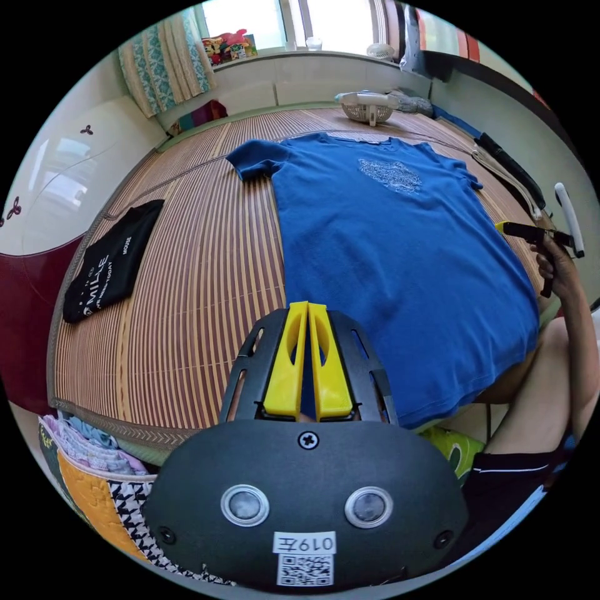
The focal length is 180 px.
Prompt: From where the camera is, is the spot at pixel (x=195, y=234) the more distant one compared to the spot at pixel (x=218, y=337)? (yes/no)
Response: yes

Prompt: What depth does the camera see the spot at pixel (x=293, y=284) at?
Response: 26.2cm

Prompt: Tell me which of the spot at pixel (x=159, y=225) and the spot at pixel (x=243, y=250) sits nearer to the lens.
Response: the spot at pixel (x=243, y=250)

Prompt: Find the distance between the spot at pixel (x=205, y=298) and the camera.
Response: 27.3cm

Prompt: What's the camera's distance to the spot at pixel (x=327, y=147)?
Response: 40.9cm

